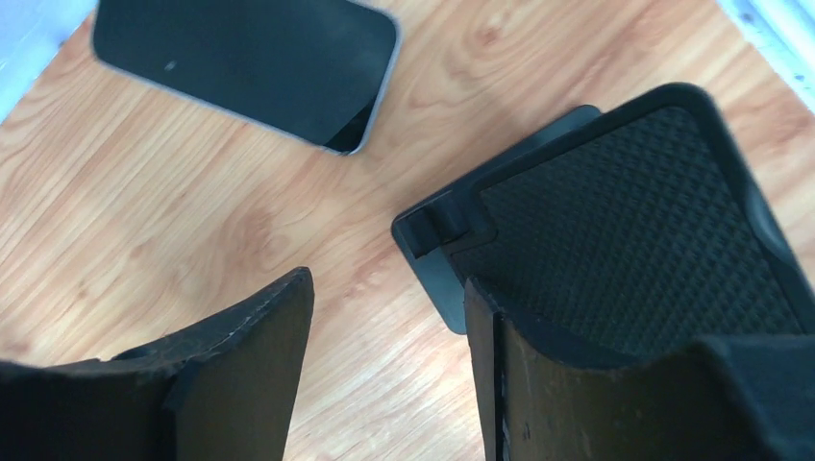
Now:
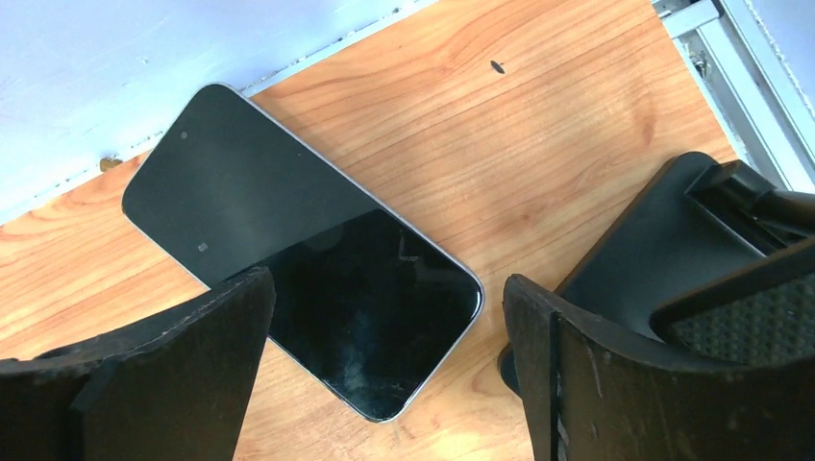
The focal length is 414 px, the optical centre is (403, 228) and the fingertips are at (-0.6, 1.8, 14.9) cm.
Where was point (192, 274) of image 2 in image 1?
[174, 92]
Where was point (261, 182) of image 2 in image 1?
out of view
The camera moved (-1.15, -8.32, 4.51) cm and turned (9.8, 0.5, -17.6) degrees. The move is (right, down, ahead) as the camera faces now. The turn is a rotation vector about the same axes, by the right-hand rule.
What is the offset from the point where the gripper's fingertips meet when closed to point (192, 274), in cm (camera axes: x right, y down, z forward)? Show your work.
In image 1: (174, 92)
Lens distortion: small
Corrected for the turn = (174, 92) rotated by (-9.8, -0.5, 17.6) degrees = (220, 106)
Disparity in y = 106 - 274 = -168 px
Pixels from centre = 106 - 228 = -122 px
Depth = (focal length * move down - pixels from centre * move ahead) / disparity = (414 * (-8.32) - (-122) * 4.51) / (-168) = (-3444.48 - (-550.22)) / (-168) = -2894.26 / (-168) = 17.2 cm
Right of the camera = (x - centre x) * depth / focal length = (192 - 403) * 17.2 / 414 = -8.8 cm
Down from the camera = (y - centre y) * depth / focal length = (274 - 228) * 17.2 / 414 = 1.9 cm
Offset = (right, down, depth) - fingertips = (-8.8, 1.9, 17.2) - (-0.6, 1.8, 14.9) = (-8.2, 0.1, 2.3) cm
Would closing now pinch that exact spot? no
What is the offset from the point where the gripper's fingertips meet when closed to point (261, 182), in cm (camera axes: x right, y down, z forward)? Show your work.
In image 1: out of view, so can't triangulate
Depth ≈ 16.7 cm
Right of the camera = (x - centre x) * depth / focal length = (261 - 403) * 16.7 / 414 = -5.7 cm
Down from the camera = (y - centre y) * depth / focal length = (182 - 228) * 16.7 / 414 = -1.9 cm
Offset = (right, down, depth) - fingertips = (-5.7, -1.9, 16.7) - (-0.6, 1.8, 14.9) = (-5.1, -3.7, 1.8) cm
Would closing now pinch that exact spot? no
